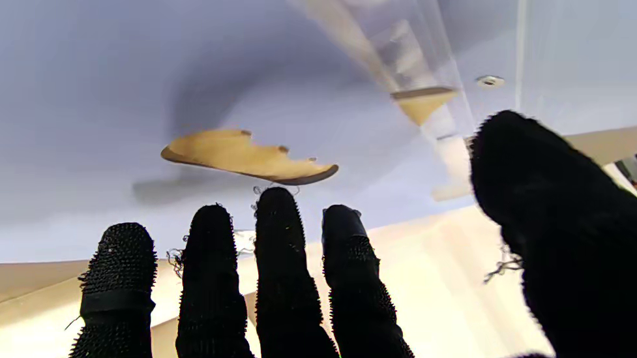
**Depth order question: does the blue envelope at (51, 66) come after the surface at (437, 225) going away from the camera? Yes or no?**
No.

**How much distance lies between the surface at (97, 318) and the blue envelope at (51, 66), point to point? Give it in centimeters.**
7.3

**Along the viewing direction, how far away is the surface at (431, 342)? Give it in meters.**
0.465

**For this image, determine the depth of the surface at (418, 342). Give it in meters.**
0.458

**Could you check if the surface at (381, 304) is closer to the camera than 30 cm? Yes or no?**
Yes.

